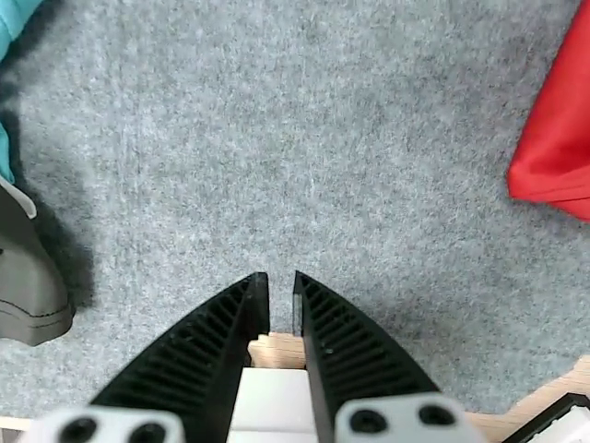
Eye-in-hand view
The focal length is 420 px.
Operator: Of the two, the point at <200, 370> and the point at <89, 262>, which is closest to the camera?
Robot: point at <200, 370>
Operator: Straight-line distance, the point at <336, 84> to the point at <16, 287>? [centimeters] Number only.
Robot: 19.6
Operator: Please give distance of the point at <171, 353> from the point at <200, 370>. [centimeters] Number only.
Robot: 0.9
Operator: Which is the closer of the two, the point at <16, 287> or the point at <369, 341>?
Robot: point at <369, 341>
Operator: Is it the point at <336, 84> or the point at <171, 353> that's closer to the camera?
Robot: point at <171, 353>
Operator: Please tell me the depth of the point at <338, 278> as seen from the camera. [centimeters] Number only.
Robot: 24.3
